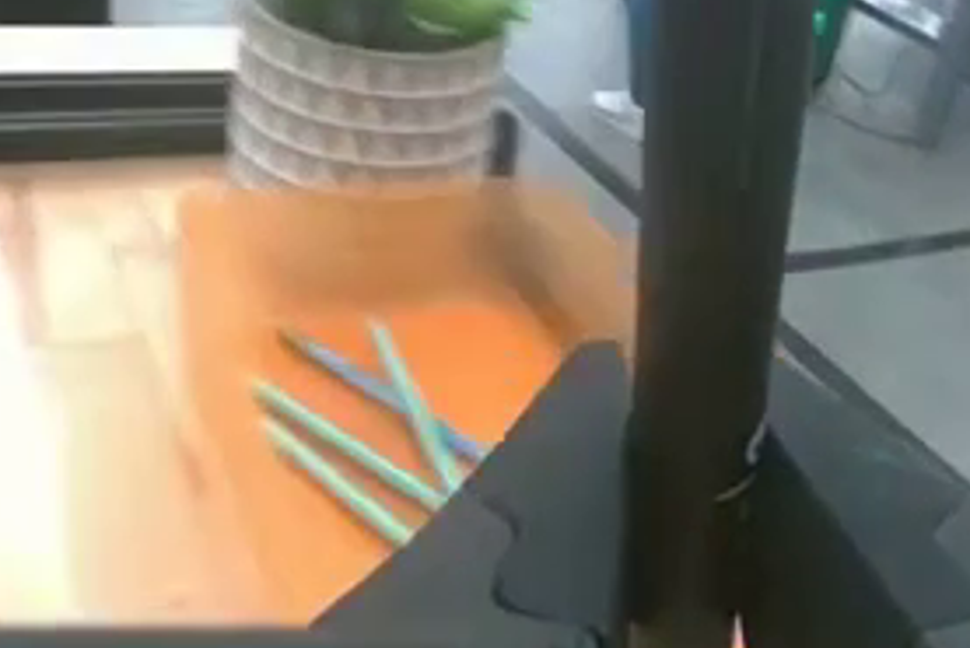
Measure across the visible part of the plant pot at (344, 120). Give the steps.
Real size ≈ 12.8 cm
Opposite edges: (235, 85), (493, 111)
Size in pixels = √((493 - 235)² + (111 - 85)²) = 259 px
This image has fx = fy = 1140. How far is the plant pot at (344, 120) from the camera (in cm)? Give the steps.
Distance = focal length × real size / size in pixels = 1140 × 12.8 / 259 = 56.3 cm
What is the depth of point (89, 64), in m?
0.72
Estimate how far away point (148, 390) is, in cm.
48.4
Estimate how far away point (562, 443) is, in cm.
8.3
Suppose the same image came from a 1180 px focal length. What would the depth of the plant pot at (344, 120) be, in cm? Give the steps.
Distance = focal length × real size / size in pixels = 1180 × 12.8 / 259 = 58.3 cm
